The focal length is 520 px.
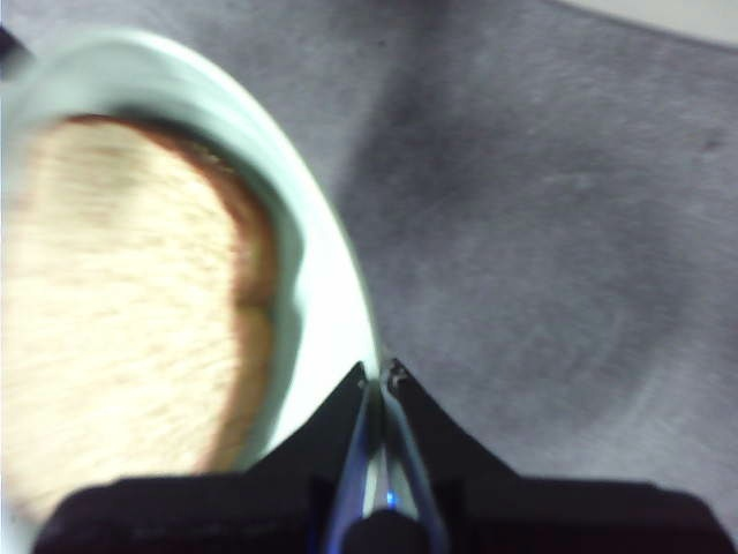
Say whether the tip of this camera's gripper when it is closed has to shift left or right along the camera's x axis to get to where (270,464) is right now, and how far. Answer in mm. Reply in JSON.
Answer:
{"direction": "left", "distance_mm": 17}

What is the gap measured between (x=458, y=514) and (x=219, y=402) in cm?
11.9

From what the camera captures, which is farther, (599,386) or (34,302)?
(599,386)

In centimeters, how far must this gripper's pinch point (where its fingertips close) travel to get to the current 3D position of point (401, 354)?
15.6

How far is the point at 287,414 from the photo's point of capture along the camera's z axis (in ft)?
0.552

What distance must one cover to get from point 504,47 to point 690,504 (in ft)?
0.923

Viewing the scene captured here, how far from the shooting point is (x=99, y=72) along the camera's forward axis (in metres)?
0.159

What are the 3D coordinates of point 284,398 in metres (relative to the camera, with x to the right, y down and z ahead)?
(-0.031, 0.040, 0.169)

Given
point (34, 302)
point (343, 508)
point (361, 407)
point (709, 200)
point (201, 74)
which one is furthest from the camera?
point (709, 200)

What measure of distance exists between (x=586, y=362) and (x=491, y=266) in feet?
0.215

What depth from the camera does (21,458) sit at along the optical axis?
186 millimetres

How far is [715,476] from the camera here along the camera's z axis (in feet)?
0.713

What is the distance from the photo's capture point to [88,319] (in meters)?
0.178

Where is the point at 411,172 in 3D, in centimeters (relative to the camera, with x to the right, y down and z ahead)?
(1.9, -6.1, 30.6)

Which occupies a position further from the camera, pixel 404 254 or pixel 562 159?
pixel 404 254

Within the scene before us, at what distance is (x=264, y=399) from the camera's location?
0.562 ft

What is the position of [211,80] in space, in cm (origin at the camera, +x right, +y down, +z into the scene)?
(-4.8, -5.6, 15.0)

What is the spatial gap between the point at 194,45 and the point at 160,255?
0.319 meters

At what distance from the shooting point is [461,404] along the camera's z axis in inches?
10.57

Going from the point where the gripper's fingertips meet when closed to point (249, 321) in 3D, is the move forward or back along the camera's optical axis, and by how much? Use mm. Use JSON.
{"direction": "forward", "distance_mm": 29}

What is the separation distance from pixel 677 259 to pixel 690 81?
0.085 meters

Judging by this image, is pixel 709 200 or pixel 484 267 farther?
pixel 484 267

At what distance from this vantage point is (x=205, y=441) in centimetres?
16.6

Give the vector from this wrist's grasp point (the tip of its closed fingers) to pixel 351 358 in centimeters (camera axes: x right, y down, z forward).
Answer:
(-0.8, -0.2, 1.8)

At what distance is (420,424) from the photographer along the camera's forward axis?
3.81 inches

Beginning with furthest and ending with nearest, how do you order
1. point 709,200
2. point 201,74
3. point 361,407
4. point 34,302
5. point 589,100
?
point 589,100, point 709,200, point 34,302, point 201,74, point 361,407
